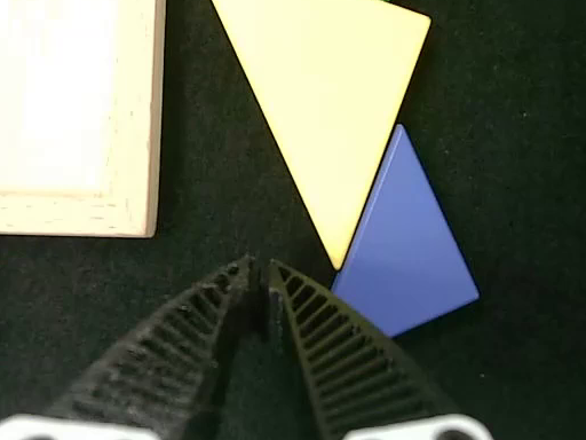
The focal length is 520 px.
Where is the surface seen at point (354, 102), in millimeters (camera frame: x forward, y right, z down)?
(137, 16, -31)

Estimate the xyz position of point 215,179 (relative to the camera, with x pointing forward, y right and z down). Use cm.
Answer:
(13.9, -2.1, -1.1)

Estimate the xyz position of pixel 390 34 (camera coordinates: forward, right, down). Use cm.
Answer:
(13.6, 2.6, -4.9)

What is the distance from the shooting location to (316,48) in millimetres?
138

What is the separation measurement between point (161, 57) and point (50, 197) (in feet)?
0.156

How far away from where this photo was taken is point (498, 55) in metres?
0.140

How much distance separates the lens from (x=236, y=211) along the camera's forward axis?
0.454 feet

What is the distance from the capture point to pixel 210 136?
0.140 metres

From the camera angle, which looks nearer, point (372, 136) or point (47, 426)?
point (47, 426)

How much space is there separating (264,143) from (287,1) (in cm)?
3.9

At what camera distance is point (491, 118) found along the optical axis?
5.49 inches

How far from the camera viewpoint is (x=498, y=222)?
0.453 ft

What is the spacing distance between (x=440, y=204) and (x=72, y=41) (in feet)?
0.358

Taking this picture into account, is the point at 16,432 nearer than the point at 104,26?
Yes

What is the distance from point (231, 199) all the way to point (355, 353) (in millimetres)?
58

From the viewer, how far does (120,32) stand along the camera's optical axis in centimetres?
13.9

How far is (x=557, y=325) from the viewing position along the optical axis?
137 mm

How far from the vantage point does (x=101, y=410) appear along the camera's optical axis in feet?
0.278

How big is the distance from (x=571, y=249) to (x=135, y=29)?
5.10 inches

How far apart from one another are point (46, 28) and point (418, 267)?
0.120m
